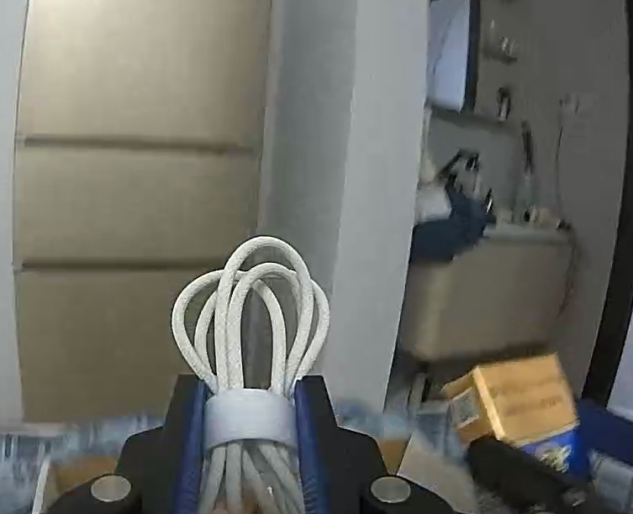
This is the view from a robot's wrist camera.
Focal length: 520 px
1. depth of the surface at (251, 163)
Roughly 1.103 m from the viewpoint.
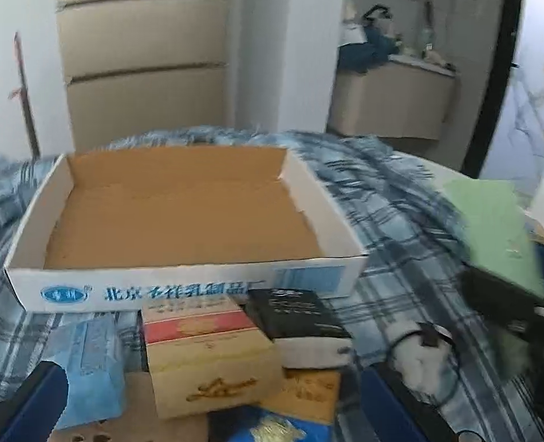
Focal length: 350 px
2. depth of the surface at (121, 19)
Roughly 0.867 m from the viewpoint.
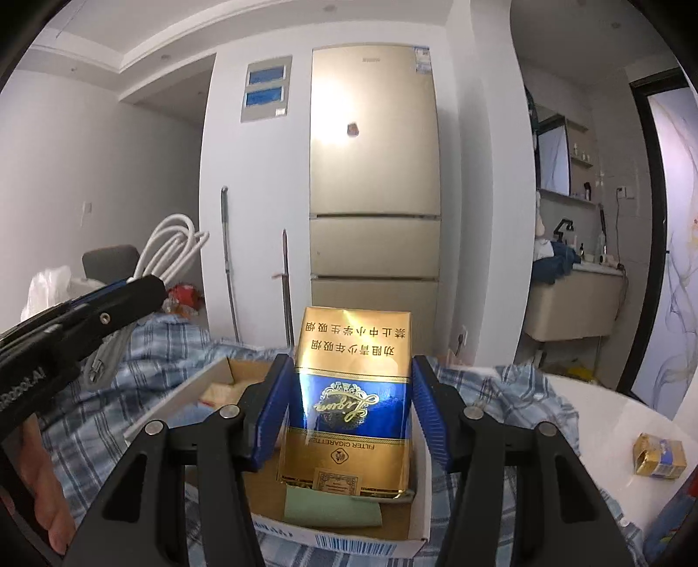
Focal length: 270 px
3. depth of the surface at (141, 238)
Roughly 2.239 m from the viewpoint.
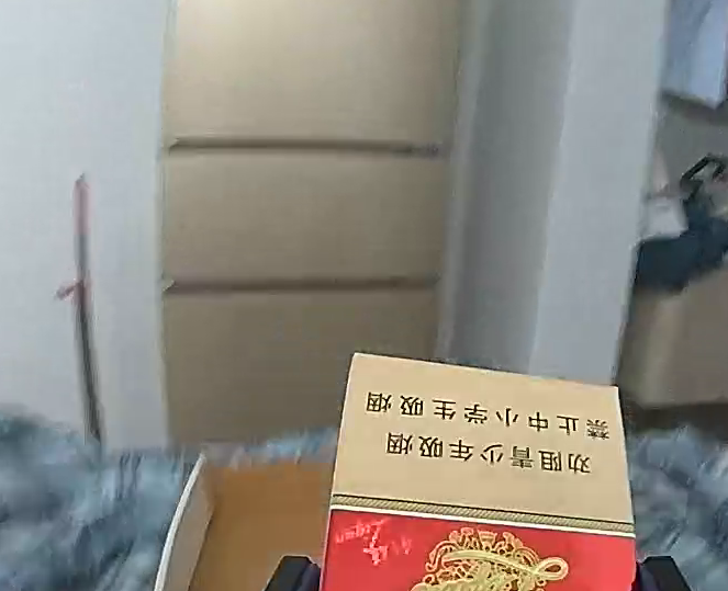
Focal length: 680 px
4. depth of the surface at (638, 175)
Roughly 1.422 m from the viewpoint.
